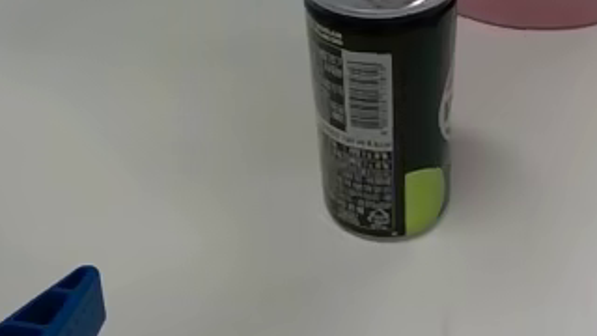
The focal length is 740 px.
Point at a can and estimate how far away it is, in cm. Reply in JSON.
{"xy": [381, 40], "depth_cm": 23.2}
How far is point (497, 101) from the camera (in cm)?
35.7
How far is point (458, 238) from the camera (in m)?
0.286
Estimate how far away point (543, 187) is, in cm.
30.7
